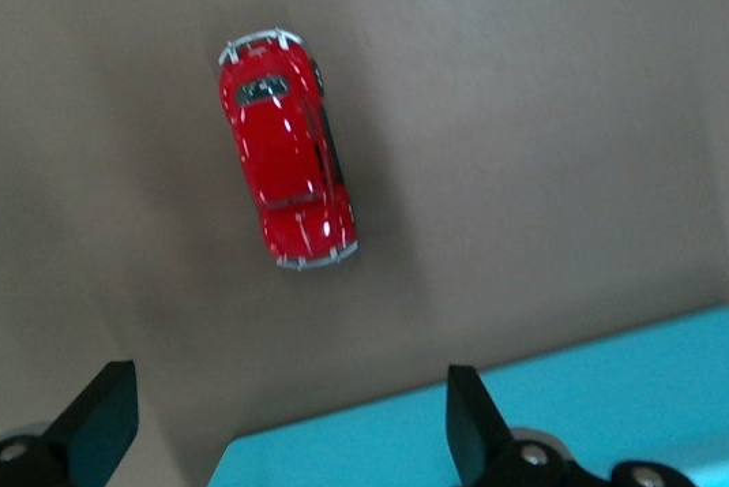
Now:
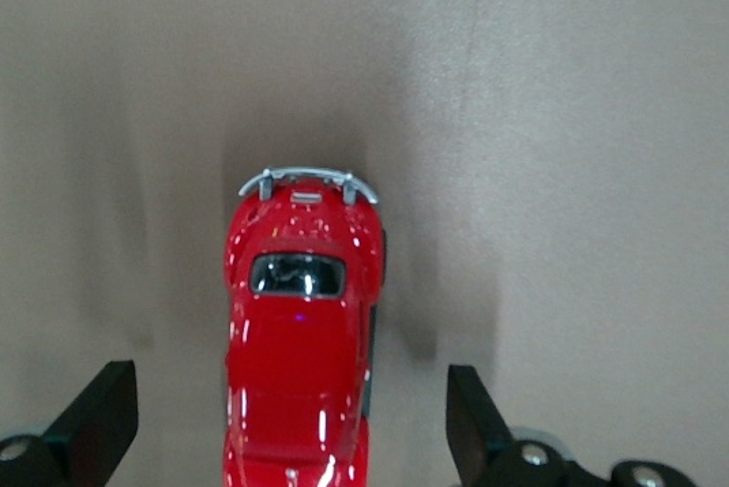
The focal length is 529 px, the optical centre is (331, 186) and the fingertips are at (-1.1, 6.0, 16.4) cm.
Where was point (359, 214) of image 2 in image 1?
[288, 49]
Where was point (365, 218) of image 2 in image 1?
[293, 50]
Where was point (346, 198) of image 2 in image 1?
[281, 44]
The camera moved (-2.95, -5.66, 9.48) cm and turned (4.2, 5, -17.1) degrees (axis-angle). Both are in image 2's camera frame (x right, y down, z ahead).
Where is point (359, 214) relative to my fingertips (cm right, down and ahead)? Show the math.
In image 1: (288, 49)
Lens distortion: small
Without the rotation = (288, 49) rotated by (-4.2, -5, 17.1) degrees = (279, 75)
Disparity in y = 75 − 214 = -139 px
Pixels from centre = 75 − 186 = -111 px
Depth = (focal length × move down − pixels from centre × move ahead) / disparity = (529 × (-5.66) − (-111) × 9.48) / (-139) = (-2994.14 − (-1052.28)) / (-139) = -1941.86 / (-139) = 14.0 cm
Right of the camera = (x − centre x) × depth / focal length = (359 − 331) × 14.0 / 529 = 0.7 cm
Down from the camera = (y − centre y) × depth / focal length = (214 − 186) × 14.0 / 529 = 0.7 cm
Offset = (right, down, depth) − fingertips = (0.7, 0.7, 14.0) − (-1.1, 6.0, 16.4) = (1.8, -5.3, -2.4) cm
If I closed now, would that point be between the fingertips? no
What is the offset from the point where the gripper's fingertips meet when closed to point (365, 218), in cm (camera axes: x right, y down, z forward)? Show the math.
In image 1: (293, 50)
Lens distortion: small
Without the rotation = (293, 50) rotated by (-4.2, -5, 17.1) degrees = (284, 77)
Disparity in y = 77 − 218 = -141 px
Pixels from centre = 77 − 186 = -109 px
Depth = (focal length × move down − pixels from centre × move ahead) / disparity = (529 × (-5.66) − (-109) × 9.48) / (-141) = (-2994.14 − (-1033.32)) / (-141) = -1960.82 / (-141) = 13.9 cm
Right of the camera = (x − centre x) × depth / focal length = (365 − 331) × 13.9 / 529 = 0.9 cm
Down from the camera = (y − centre y) × depth / focal length = (218 − 186) × 13.9 / 529 = 0.8 cm
Offset = (right, down, depth) − fingertips = (0.9, 0.8, 13.9) − (-1.1, 6.0, 16.4) = (2.0, -5.2, -2.5) cm
If I closed now, would that point be between the fingertips? no
